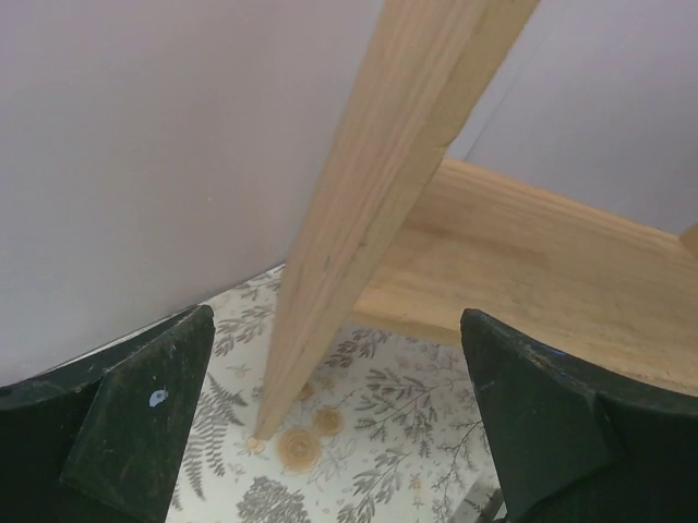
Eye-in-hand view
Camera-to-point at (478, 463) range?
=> 17.3 inches
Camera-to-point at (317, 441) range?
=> 15.7 inches
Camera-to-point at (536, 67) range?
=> 25.3 inches
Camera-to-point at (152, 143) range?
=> 11.8 inches
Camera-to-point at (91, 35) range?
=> 9.0 inches
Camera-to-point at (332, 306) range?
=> 9.1 inches
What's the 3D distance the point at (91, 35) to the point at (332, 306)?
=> 7.8 inches
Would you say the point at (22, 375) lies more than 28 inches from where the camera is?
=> no
